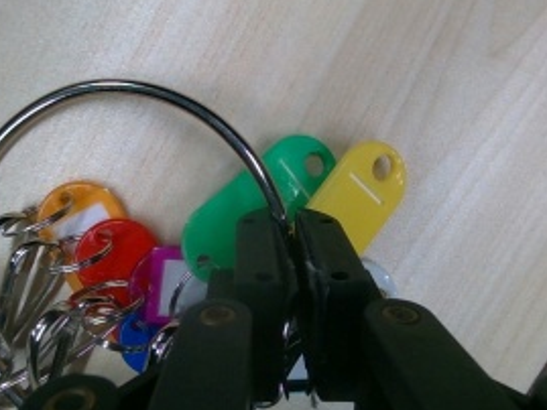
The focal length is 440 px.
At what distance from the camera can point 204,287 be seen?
0.332ft

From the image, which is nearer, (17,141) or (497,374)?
(17,141)

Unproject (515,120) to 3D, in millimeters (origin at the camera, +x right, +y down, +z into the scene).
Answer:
(69, -24, 133)

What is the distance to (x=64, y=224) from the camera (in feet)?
0.357

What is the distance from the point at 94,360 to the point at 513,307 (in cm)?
12.6

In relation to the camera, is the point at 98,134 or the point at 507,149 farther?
the point at 507,149

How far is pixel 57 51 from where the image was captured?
10.5 cm

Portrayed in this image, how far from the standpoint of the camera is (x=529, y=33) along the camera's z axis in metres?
0.129

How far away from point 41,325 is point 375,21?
118 millimetres

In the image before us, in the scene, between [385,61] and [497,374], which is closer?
[385,61]

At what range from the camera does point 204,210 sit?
9.5 cm

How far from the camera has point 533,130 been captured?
0.440ft

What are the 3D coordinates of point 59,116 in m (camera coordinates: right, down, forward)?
(-0.054, -0.022, 0.107)

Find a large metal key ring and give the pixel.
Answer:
(106,88)

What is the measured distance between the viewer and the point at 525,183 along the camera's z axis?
5.37 inches

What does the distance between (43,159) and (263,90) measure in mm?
59

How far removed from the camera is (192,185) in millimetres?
117

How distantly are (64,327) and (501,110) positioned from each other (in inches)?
5.26
